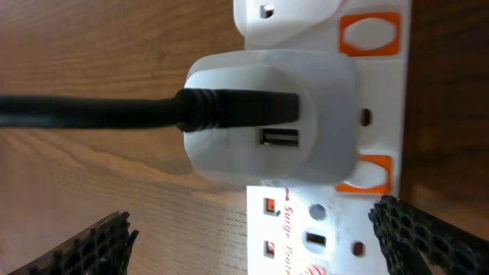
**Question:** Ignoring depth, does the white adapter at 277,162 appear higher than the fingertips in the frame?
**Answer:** yes

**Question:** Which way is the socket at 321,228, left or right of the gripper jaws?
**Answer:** right

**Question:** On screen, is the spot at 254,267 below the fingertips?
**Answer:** yes

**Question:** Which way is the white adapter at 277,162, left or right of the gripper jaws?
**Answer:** right

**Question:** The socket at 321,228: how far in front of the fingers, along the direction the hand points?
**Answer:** approx. 10 mm

